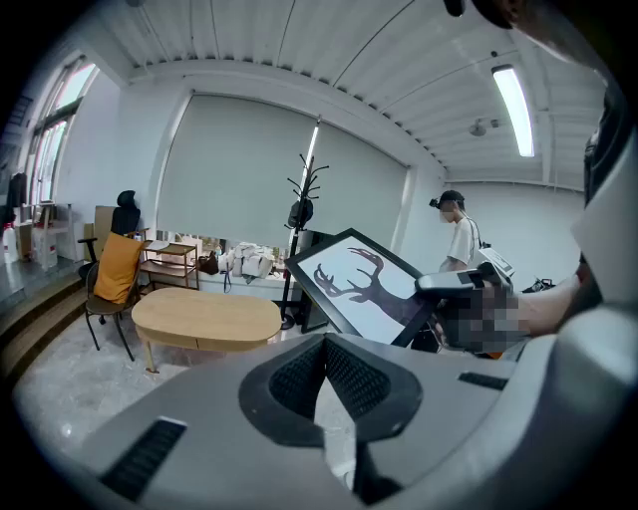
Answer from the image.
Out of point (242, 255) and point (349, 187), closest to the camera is point (242, 255).
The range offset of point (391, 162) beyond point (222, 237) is 0.5 m.
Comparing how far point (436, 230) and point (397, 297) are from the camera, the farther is point (436, 230).
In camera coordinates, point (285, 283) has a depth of 1.5 m.
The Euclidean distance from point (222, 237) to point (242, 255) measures 0.4 m.
